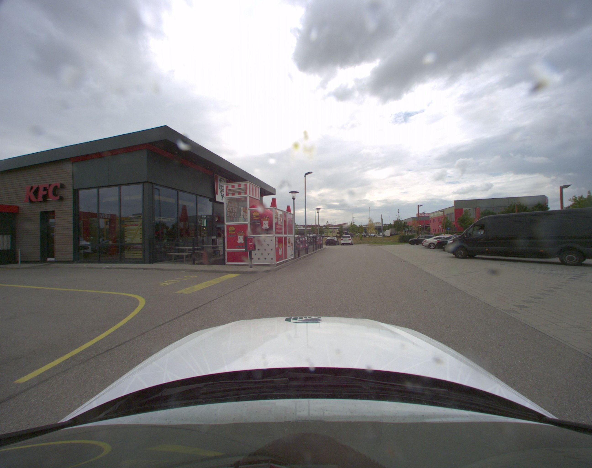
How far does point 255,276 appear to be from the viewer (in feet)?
25.9

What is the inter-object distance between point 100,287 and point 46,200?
11.1 meters

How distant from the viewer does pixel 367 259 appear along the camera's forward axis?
13556 mm

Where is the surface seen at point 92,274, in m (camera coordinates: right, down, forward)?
(-8.41, 1.65, 8.98)

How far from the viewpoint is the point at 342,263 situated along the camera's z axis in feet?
37.0

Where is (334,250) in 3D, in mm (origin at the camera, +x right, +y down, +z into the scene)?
(3254, 1640, 21242)

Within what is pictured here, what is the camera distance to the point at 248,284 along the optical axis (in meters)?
6.74

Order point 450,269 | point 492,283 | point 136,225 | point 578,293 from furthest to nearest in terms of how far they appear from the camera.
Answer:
point 136,225 → point 450,269 → point 492,283 → point 578,293

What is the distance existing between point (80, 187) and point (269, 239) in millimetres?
11187

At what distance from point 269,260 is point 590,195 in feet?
97.0

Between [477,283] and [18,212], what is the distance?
2341 centimetres

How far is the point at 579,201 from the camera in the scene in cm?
2062

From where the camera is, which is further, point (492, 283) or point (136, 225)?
point (136, 225)

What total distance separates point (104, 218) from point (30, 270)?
8.05m

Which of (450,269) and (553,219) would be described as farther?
(553,219)

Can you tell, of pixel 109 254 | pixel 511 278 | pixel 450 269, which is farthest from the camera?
pixel 109 254

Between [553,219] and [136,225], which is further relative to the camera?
[136,225]

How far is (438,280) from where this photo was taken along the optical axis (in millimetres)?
7250

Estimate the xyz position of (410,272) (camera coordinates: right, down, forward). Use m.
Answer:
(4.44, 1.57, 8.90)

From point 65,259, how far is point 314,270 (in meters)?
14.2

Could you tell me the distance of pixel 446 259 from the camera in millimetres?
12957

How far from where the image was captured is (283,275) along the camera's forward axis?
8.08 meters

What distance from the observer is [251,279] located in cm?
734
